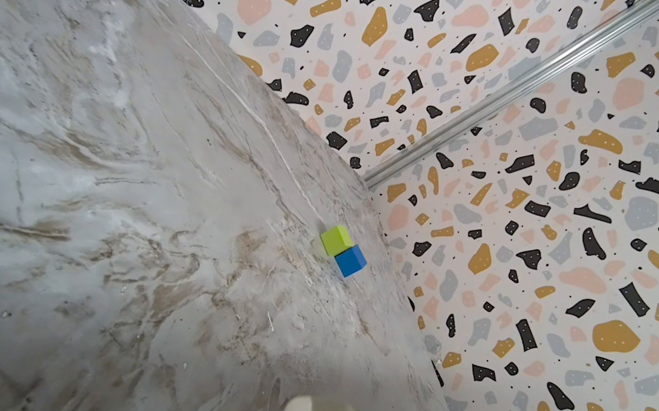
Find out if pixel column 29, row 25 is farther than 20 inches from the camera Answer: no
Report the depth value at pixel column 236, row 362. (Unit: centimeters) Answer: approx. 29.5 centimeters
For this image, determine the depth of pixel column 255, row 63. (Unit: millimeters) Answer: approx. 674 millimeters
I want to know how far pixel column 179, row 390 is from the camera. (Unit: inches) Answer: approx. 9.5 inches
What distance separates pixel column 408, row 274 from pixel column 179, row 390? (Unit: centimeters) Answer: approx. 69.9 centimeters
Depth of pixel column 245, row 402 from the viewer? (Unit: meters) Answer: approx. 0.283 meters
